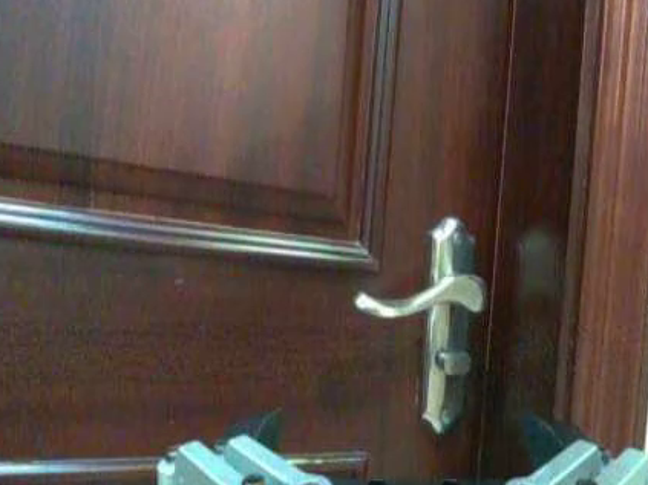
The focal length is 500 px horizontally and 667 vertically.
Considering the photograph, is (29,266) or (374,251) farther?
(374,251)

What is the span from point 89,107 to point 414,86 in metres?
0.25

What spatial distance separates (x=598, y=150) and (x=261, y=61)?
266 millimetres

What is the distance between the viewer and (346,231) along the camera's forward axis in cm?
42.2

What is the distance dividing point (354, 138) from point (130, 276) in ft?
0.63

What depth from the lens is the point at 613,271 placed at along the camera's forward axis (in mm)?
351

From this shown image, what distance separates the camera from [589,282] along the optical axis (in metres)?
0.35

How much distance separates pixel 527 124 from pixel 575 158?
60 mm

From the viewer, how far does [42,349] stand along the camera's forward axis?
0.37m

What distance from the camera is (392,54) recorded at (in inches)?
16.77

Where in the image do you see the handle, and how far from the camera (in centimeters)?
(434, 306), 42.9 centimeters

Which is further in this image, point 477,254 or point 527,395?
point 477,254

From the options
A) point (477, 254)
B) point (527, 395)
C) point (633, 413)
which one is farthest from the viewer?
point (477, 254)

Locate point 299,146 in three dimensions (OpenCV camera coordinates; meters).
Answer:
(-0.018, -0.059, 0.410)

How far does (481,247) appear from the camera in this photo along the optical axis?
44.6 centimetres

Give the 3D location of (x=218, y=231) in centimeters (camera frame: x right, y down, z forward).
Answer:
(-8.0, -0.6, 39.6)

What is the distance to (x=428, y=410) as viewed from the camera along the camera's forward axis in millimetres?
435

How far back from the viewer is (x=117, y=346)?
0.38 metres
